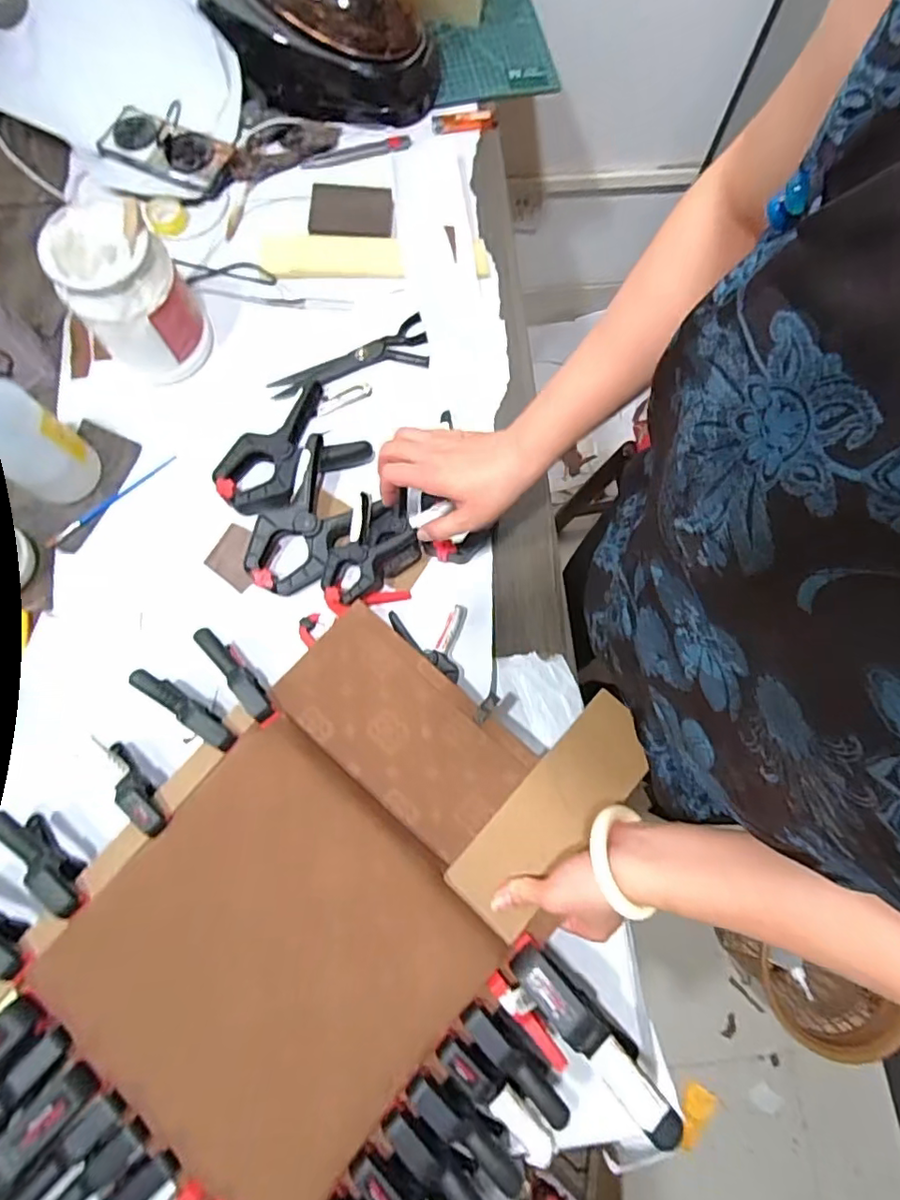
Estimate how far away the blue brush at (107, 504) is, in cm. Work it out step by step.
Edges: (57, 549), (170, 456)
Real size across the line of sight ~ 16.8 cm
Apparent size = sqrt((170 - 57)**2 + (549 - 456)**2) = 146 px
Focal length ~ 570 px
Depth = focal length * real size / apparent size = 570 * 16.8 / 146 = 65.6 cm
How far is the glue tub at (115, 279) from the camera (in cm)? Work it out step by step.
Edges: (66, 205), (184, 379)
Real size across the line of sight ~ 23.4 cm
Apparent size = sqrt((184 - 66)**2 + (379 - 205)**2) = 210 px
Depth = focal length * real size / apparent size = 570 * 23.4 / 210 = 63.5 cm
